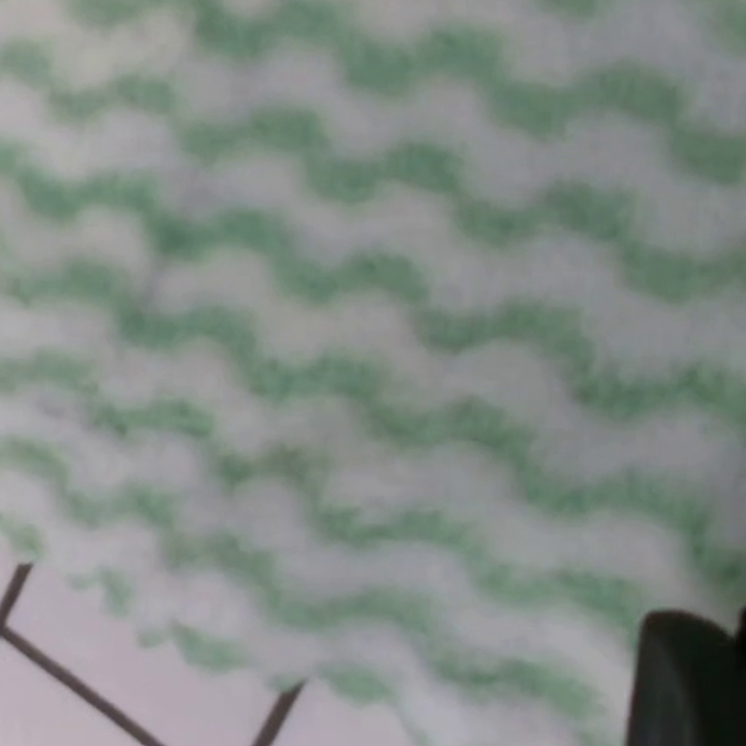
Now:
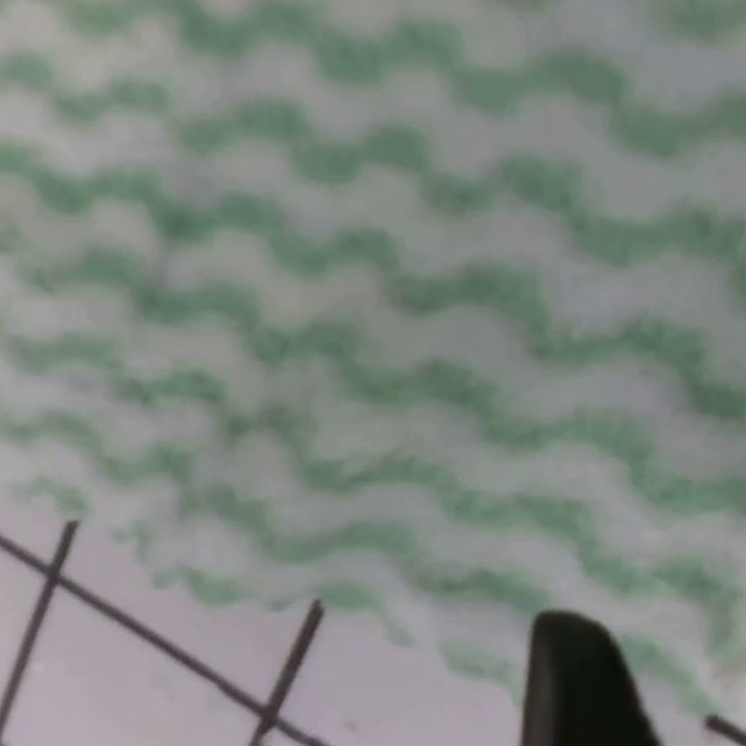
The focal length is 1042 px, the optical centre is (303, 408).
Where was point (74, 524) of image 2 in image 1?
[26, 568]
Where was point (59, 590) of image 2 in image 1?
[1, 643]
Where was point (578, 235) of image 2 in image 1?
[624, 269]
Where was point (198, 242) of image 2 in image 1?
[195, 256]
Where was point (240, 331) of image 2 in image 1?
[233, 359]
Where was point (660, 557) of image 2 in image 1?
hidden
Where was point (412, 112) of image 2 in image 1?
[445, 125]
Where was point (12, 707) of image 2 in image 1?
out of view
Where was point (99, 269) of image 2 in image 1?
[81, 282]
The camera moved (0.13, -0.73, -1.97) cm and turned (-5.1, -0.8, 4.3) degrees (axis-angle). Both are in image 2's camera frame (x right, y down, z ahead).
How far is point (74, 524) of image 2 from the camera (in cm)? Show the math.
In image 1: (26, 568)
Lens distortion: small
With the camera's turn undone = (26, 568) rotated by (5.1, 0.8, -4.3) degrees = (53, 493)
Parallax in y = 493 - 524 = -31 px
Pixels from centre = 493 - 408 = 85 px
Depth = (focal length × move down - pixels from centre × move ahead) / parallax = (1042 × (-0.73) - 85 × (-1.97)) / (-31) = (-760.66 - (-167.45)) / (-31) = -593.21 / (-31) = 19.1 cm
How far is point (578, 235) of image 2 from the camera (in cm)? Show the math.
In image 1: (624, 269)
Lens distortion: small
With the camera's turn undone = (624, 269) rotated by (5.1, 0.8, -4.3) degrees = (631, 148)
Parallax in y = 148 - 235 = -87 px
Pixels from centre = 148 - 408 = -260 px
Depth = (focal length × move down - pixels from centre × move ahead) / parallax = (1042 × (-0.73) - (-260) × (-1.97)) / (-87) = (-760.66 - 512.2) / (-87) = -1272.86 / (-87) = 14.6 cm
